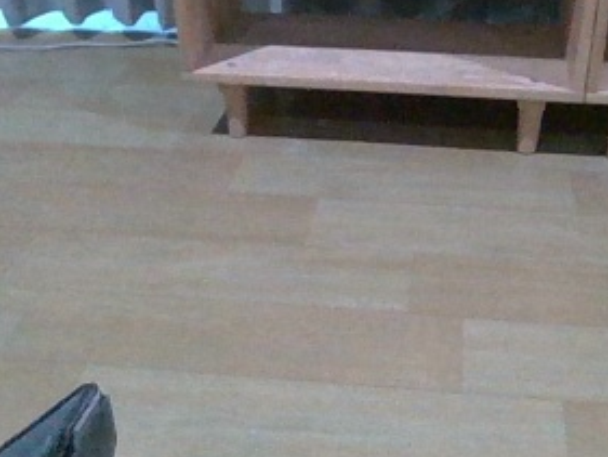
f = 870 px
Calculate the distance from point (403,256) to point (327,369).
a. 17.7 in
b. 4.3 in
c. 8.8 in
c.
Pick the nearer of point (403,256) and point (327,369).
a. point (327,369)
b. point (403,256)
a.
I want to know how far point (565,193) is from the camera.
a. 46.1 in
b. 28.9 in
a.
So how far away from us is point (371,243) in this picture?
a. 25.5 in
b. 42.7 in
b.
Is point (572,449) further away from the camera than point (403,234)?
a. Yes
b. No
b.
